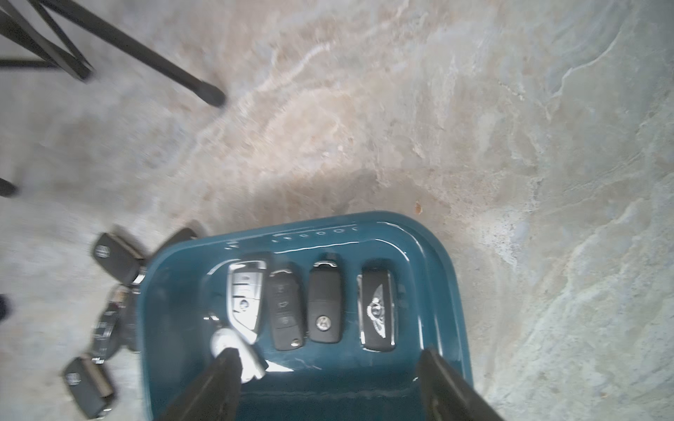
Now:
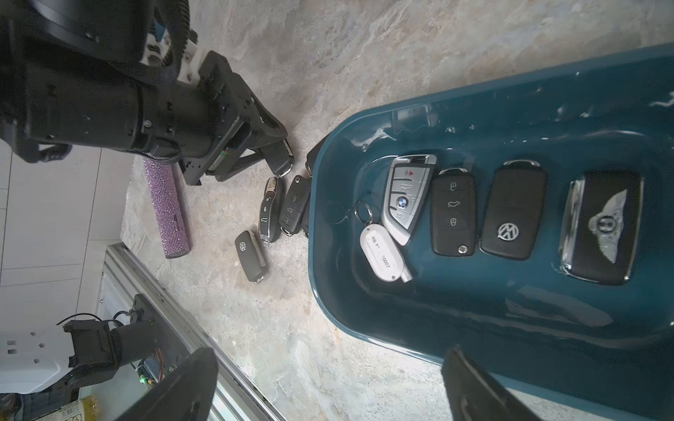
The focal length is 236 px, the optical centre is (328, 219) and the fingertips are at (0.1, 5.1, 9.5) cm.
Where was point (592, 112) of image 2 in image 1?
[355, 230]
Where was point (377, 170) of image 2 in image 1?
[220, 273]
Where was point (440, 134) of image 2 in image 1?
[267, 243]
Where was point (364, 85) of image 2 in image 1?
[198, 189]
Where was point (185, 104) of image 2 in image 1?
out of view
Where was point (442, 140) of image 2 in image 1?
[269, 246]
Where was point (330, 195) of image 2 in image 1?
[172, 307]
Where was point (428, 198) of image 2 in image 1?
[265, 299]
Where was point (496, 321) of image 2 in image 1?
[331, 396]
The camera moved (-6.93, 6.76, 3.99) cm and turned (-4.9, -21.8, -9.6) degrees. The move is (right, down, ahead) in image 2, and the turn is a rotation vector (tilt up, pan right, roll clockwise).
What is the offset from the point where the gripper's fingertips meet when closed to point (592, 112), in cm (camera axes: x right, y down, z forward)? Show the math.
In image 1: (355, 230)
Lens distortion: small
With the camera's turn undone = (355, 230) rotated by (4.9, 21.8, 9.6) degrees = (454, 223)
Parallax in x = 454 - 592 = -138 px
Pixels from centre = 454 - 328 = 126 px
Depth = (focal length * move right - pixels from centre * move ahead) / parallax = (236 * (-6.93) - 126 * 3.99) / (-138) = (-1635.48 - 502.74) / (-138) = -2138.22 / (-138) = 15.5 cm
Right of the camera ≈ 17.3 cm
Down from the camera ≈ -6.6 cm
From the fingertips = (right, down, depth) - fingertips = (17.3, -6.6, 15.5) - (0.1, 5.1, 9.5) = (17.2, -11.7, 6.0) cm
Would closing now pinch that exact spot? no
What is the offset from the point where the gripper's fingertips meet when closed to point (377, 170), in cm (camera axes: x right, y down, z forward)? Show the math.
In image 1: (220, 273)
Lens distortion: small, but non-square pixels can throw off triangulation
Depth by eye ≈ 24.2 cm
Right of the camera ≈ 5.1 cm
Down from the camera ≈ -4.7 cm
From the fingertips = (right, down, depth) - fingertips = (5.1, -4.7, 24.2) - (0.1, 5.1, 9.5) = (5.0, -9.8, 14.7) cm
Would closing now pinch that exact spot? no
